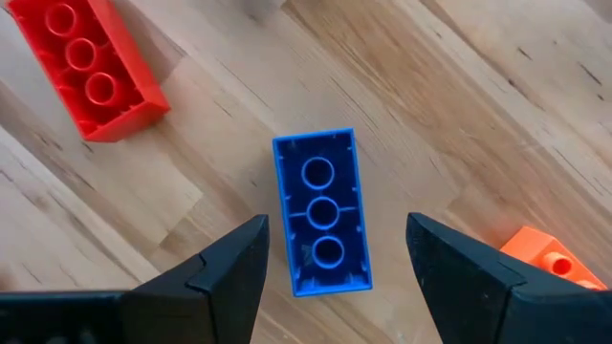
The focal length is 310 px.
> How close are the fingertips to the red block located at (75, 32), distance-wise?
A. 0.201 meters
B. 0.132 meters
B.
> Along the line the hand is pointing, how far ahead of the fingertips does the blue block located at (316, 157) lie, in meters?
0.020 meters.
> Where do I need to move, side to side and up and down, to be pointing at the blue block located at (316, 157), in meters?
Left 0.009 meters / up 0.019 meters.
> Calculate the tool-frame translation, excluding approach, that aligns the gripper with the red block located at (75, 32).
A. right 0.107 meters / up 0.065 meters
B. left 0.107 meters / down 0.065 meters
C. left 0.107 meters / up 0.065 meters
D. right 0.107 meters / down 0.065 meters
C.
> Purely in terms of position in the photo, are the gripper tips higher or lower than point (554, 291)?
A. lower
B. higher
B.
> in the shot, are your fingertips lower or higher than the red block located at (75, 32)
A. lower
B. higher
A.
